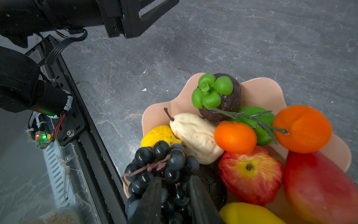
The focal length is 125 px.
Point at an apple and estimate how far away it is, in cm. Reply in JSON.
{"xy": [250, 174], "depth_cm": 13.8}
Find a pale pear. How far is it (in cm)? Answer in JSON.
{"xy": [195, 136], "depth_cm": 15.9}
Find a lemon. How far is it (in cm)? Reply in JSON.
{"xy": [156, 136], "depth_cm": 16.9}
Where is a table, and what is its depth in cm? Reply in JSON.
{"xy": [232, 38], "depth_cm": 28.6}
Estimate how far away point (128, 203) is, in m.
0.11
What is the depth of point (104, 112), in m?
0.29
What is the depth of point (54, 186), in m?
0.26
